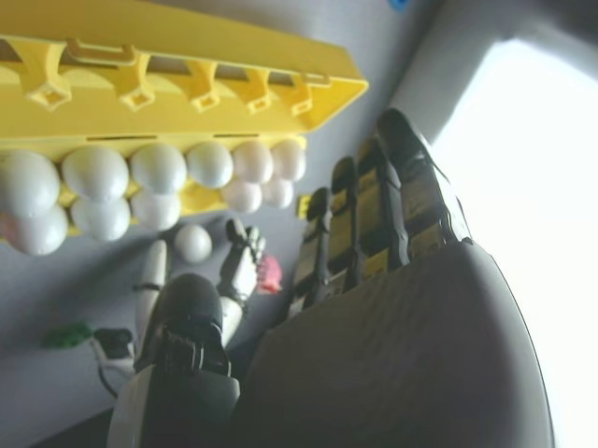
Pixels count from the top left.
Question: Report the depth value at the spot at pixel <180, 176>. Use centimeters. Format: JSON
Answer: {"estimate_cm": 25.1}

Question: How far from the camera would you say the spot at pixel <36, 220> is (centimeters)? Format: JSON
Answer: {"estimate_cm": 21.0}

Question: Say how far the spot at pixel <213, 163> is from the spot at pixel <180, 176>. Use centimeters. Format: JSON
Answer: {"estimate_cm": 3.0}

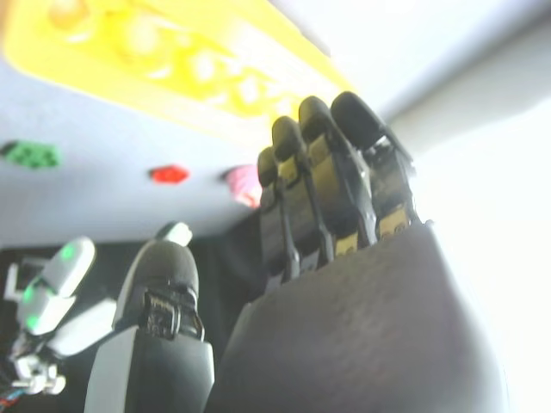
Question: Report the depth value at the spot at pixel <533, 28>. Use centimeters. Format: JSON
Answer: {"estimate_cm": 31.2}

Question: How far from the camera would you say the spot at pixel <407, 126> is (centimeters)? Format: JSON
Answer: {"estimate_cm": 42.7}

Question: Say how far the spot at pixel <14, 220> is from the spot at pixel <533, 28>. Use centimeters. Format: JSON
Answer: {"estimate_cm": 77.3}

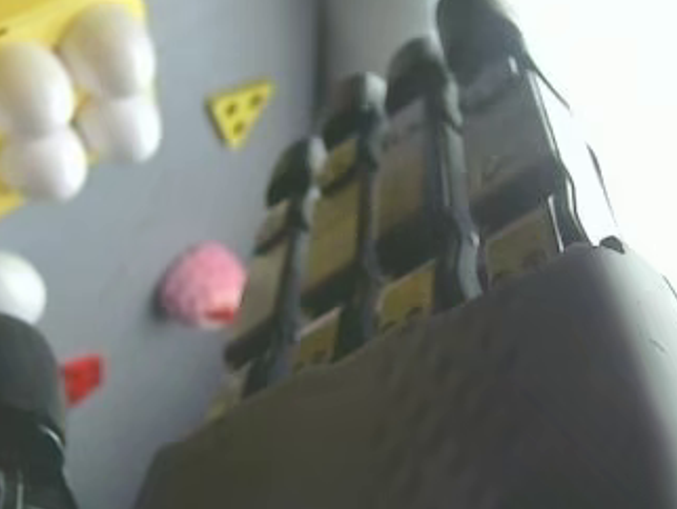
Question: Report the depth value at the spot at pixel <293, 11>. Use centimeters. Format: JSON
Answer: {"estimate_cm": 46.2}

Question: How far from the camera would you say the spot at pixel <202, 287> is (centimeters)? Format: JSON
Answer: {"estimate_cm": 53.4}

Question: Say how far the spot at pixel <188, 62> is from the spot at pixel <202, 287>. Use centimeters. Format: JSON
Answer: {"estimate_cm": 18.7}

